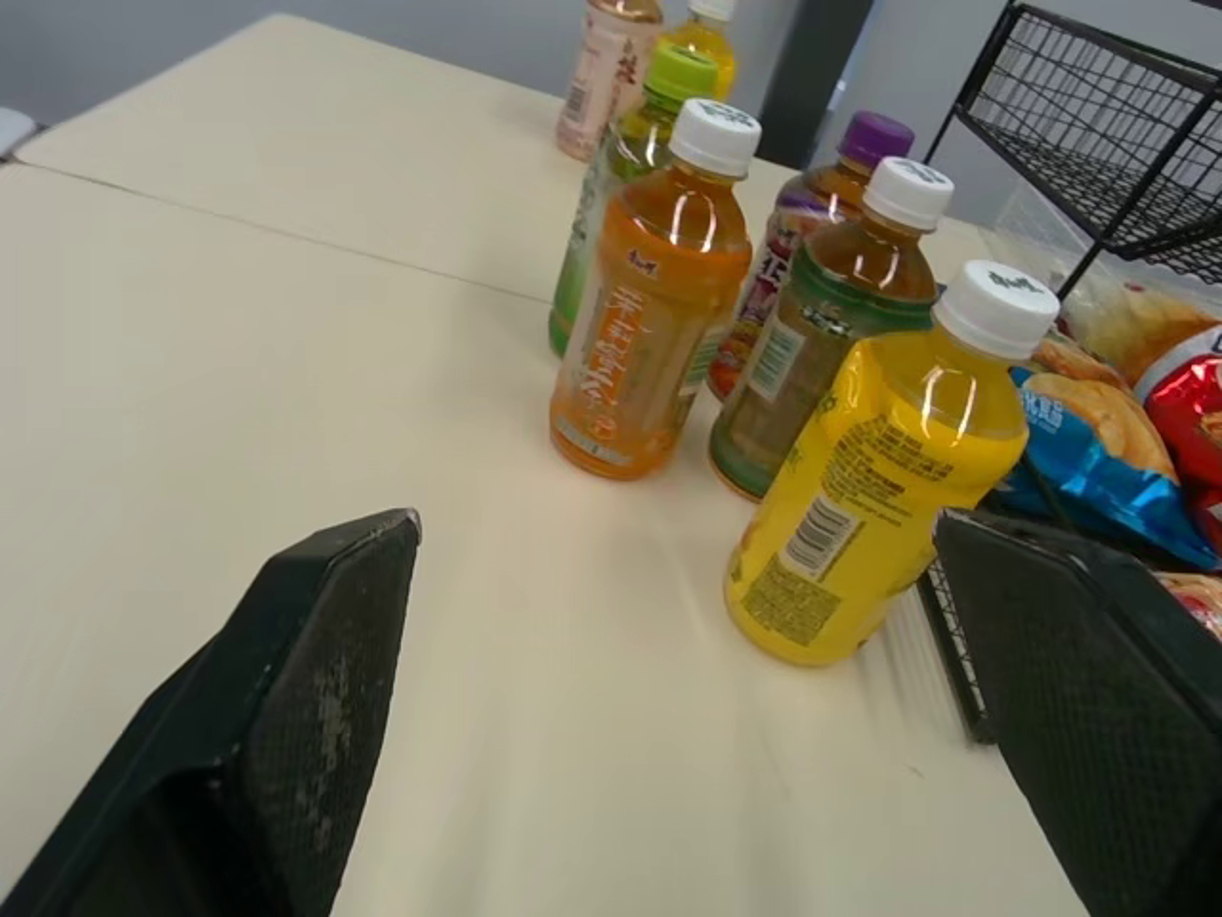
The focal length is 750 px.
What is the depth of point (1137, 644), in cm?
6.5
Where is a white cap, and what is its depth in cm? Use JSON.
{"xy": [999, 310], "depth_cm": 20.8}
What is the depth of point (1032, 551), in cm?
8.1
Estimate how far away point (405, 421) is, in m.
0.336
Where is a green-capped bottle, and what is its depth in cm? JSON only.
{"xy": [634, 148], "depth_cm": 32.8}
